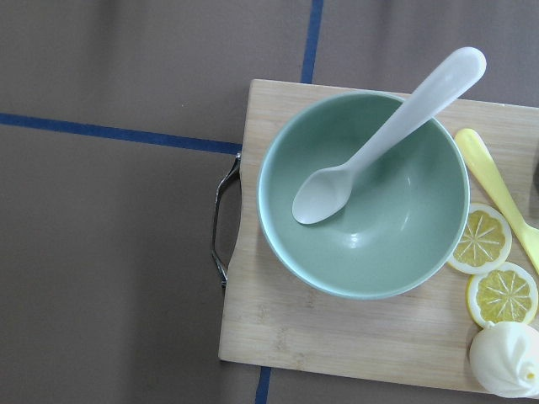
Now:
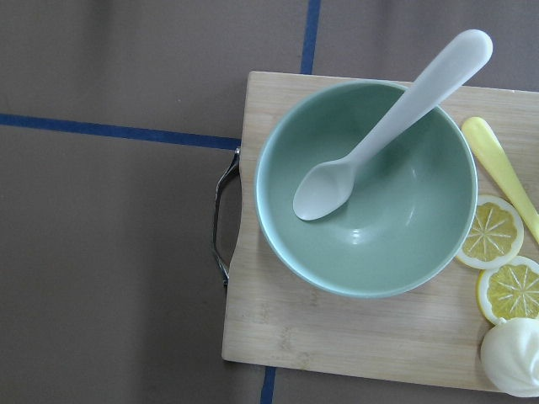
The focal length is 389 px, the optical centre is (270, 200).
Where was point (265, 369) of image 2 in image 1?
[261, 369]
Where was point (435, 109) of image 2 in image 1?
[431, 120]
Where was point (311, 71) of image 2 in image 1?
[311, 81]
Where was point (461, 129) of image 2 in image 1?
[454, 139]
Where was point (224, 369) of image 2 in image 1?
[220, 368]
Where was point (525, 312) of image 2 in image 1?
[512, 316]
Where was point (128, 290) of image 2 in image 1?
[127, 290]
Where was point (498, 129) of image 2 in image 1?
[489, 140]
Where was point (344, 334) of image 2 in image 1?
[338, 335]
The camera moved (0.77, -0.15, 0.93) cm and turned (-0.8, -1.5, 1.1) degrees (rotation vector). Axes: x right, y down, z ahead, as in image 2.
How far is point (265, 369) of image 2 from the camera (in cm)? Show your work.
Match in image 1: (261, 369)
Lens distortion: small
Corrected for the turn = (261, 369) rotated by (0.8, 1.5, -1.1) degrees = (274, 363)
Disparity in x = 274 − 265 = 9 px, too small to triangulate
Estimated depth ≈ 33.4 cm
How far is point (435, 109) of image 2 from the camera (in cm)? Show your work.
Match in image 1: (431, 120)
Lens distortion: small
Corrected for the turn = (431, 120) rotated by (0.8, 1.5, -1.1) degrees = (442, 110)
Disparity in x = 442 − 435 = 7 px, too small to triangulate
Estimated depth ≈ 23.8 cm
